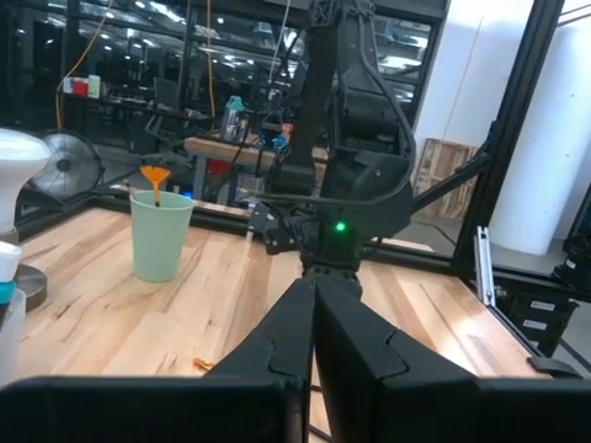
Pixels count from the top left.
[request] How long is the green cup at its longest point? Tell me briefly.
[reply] Around 12.2 centimeters, longest side.
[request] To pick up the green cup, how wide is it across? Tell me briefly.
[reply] I'd estimate 6.8 centimeters.
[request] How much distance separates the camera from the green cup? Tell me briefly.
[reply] It's roughly 49.5 centimeters from the lens.
